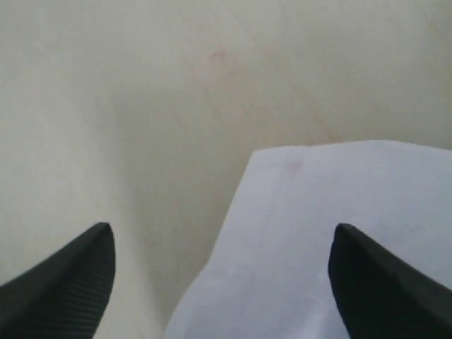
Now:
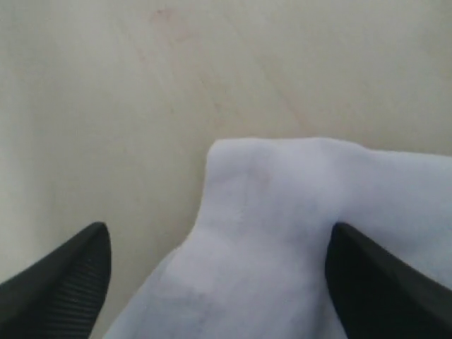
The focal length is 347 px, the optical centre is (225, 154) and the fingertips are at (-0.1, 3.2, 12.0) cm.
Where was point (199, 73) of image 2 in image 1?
[247, 99]
